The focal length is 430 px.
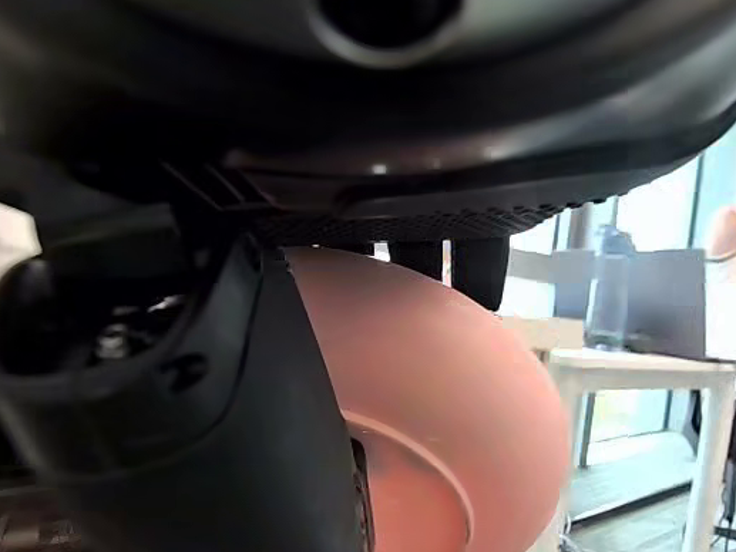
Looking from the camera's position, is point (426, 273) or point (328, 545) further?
point (426, 273)

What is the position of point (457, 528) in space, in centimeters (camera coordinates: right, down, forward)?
(2.8, 7.9, 13.2)

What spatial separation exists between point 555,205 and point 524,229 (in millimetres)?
19

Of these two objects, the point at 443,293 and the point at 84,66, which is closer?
the point at 84,66

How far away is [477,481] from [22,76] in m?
0.13

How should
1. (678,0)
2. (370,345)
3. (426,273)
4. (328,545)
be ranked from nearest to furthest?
(678,0)
(328,545)
(370,345)
(426,273)

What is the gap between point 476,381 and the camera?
11.5 cm

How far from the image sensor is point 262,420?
0.205 feet

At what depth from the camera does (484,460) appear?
0.393 ft

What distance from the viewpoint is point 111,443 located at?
0.05 m

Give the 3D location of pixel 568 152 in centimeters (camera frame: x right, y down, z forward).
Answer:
(2.9, -1.8, 5.9)

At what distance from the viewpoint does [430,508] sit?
0.13 meters

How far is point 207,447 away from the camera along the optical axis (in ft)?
0.19

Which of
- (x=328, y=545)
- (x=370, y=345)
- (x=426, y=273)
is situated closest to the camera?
(x=328, y=545)

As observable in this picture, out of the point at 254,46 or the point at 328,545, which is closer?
the point at 254,46

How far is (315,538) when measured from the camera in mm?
73

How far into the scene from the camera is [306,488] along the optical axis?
0.232 feet

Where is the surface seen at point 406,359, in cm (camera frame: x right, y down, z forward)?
(1.0, 2.2, 11.2)

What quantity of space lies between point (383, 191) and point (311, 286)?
56 mm

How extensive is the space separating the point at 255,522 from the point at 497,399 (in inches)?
2.90

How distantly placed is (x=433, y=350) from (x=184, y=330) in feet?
0.24

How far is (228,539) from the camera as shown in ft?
0.21

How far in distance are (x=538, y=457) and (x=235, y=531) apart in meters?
0.09
